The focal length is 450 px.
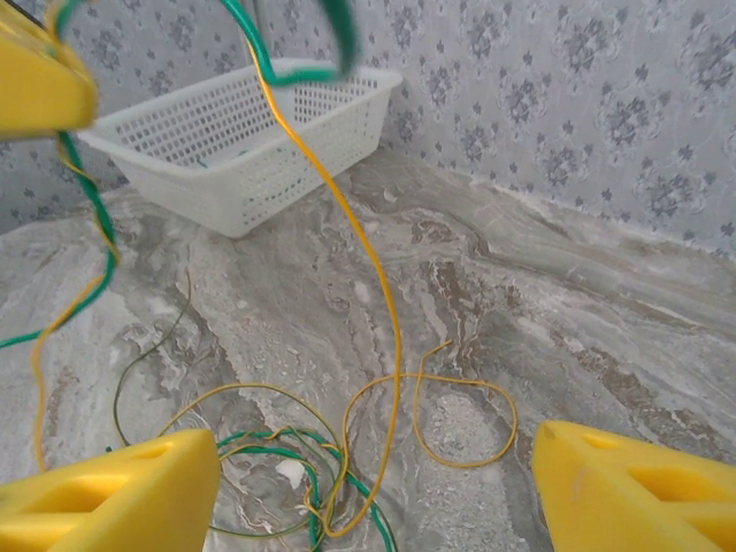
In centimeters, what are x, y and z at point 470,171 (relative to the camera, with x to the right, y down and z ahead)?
(13.9, -14.3, 61.4)

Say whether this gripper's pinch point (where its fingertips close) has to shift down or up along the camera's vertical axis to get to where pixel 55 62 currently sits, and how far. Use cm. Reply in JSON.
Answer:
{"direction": "up", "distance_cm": 10.0}

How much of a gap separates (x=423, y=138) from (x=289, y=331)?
38.0cm

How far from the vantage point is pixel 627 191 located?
0.482 metres

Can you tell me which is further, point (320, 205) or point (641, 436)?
point (320, 205)

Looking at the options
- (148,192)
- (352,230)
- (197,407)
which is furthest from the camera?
(148,192)

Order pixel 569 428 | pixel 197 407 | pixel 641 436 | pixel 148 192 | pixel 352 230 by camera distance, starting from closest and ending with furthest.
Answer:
1. pixel 569 428
2. pixel 641 436
3. pixel 197 407
4. pixel 352 230
5. pixel 148 192

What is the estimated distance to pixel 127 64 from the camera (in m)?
0.647

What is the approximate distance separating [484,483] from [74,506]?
0.254m

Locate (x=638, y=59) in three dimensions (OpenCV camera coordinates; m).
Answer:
(0.251, -0.203, 0.415)

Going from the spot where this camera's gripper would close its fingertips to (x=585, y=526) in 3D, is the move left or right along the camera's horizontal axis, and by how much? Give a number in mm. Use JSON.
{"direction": "right", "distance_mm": 34}

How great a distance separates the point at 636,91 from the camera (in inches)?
16.89

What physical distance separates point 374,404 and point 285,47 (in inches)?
25.62

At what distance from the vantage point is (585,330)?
36.7 cm

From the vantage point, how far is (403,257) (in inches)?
18.20

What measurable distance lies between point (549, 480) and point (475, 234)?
1.359 feet

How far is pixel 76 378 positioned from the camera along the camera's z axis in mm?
367

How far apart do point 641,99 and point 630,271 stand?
16.8cm

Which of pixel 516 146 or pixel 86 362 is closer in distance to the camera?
pixel 86 362

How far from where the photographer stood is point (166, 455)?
0.255 feet

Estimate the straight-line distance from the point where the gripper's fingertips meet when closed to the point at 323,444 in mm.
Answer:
228

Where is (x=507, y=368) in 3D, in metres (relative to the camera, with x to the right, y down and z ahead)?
(0.106, 0.071, 0.343)

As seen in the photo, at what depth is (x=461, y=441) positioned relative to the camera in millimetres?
300

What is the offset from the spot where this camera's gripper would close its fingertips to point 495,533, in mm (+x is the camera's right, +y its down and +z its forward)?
(71, 111, 161)

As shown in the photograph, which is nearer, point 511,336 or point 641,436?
point 641,436

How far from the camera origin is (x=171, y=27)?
26.42 inches

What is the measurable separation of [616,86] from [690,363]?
27.4cm
